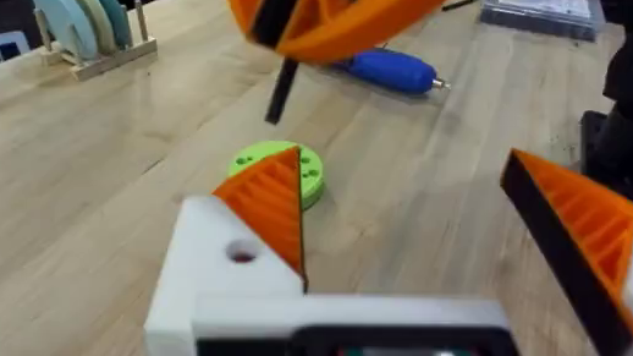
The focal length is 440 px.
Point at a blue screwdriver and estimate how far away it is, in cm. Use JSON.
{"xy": [395, 70], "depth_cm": 55.5}
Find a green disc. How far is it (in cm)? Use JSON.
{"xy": [313, 176], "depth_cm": 41.1}
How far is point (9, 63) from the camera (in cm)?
59.1
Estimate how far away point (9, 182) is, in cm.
40.7
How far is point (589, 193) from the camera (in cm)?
16.9
